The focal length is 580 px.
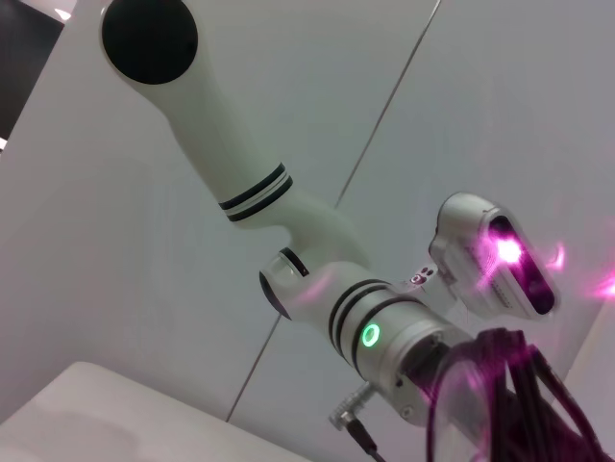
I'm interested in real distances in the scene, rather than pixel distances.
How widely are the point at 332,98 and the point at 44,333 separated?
0.442 metres

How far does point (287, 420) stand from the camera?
2.404ft

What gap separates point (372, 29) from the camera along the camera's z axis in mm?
698

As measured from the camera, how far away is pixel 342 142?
0.719 m

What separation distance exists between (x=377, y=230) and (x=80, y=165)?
14.24 inches

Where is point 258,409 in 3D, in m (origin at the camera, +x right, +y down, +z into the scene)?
(-0.070, 0.220, 0.727)

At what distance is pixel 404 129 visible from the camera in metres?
0.727

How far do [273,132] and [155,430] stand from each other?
36.1cm

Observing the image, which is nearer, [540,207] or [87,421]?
[87,421]

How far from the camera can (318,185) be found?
0.721 metres

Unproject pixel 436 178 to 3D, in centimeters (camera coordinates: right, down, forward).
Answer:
(15.6, -6.9, 73.9)

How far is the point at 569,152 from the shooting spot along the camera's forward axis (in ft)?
2.496

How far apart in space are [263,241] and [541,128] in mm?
381

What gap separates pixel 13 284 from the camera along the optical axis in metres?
0.682

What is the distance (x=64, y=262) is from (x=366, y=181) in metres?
0.372

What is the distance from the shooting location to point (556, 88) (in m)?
0.741

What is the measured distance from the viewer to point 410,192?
0.736 metres

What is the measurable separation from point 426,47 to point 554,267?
13.04 inches

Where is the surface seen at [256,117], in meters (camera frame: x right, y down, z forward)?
(-0.070, -0.139, 0.706)
